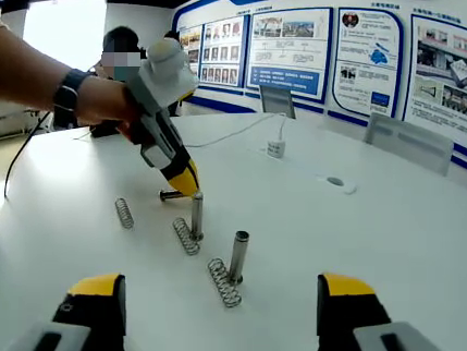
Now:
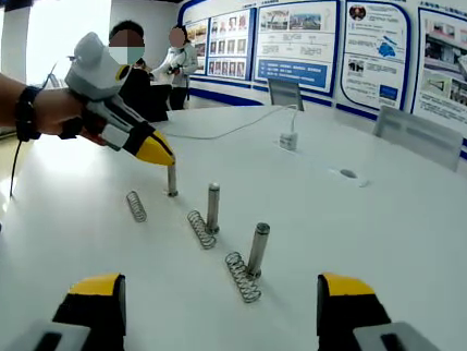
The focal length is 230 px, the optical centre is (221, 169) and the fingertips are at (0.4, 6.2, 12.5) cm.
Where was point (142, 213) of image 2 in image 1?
[130, 220]
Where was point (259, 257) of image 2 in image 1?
[240, 264]
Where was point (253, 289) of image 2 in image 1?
[233, 294]
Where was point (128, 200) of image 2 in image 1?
[117, 206]
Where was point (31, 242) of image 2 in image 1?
[25, 246]
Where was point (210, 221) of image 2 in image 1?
[194, 228]
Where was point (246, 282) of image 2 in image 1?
[227, 287]
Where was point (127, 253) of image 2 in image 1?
[117, 258]
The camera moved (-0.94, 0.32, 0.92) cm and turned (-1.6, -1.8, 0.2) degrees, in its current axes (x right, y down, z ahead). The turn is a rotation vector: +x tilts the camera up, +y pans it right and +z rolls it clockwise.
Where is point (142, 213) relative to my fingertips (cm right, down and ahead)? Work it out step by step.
Same point in image 1: (130, 220)
Lens distortion: small
With the camera's turn undone = (130, 220) rotated by (1.6, 1.8, -0.2) degrees = (139, 213)
Disparity in x = 139 - 142 = -3 px, too small to triangulate
Estimated depth: about 25.8 cm
Right of the camera: about -9.4 cm
Down from the camera: about 5.2 cm
From the fingertips = (right, down, depth) - fingertips = (-9.4, 5.2, 25.8) - (0.4, 6.2, 12.5) = (-9.8, -1.0, 13.3) cm
If I closed now, would that point be between the fingertips? no
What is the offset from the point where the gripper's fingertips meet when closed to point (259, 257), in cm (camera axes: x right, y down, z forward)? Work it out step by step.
Same point in image 1: (240, 264)
Lens distortion: too large to triangulate
Estimated depth: about 18.4 cm
Right of the camera: about 3.2 cm
Down from the camera: about 7.5 cm
From the fingertips = (right, down, depth) - fingertips = (3.2, 7.5, 18.4) - (0.4, 6.2, 12.5) = (2.8, 1.3, 5.9) cm
If I closed now, would that point be between the fingertips? no
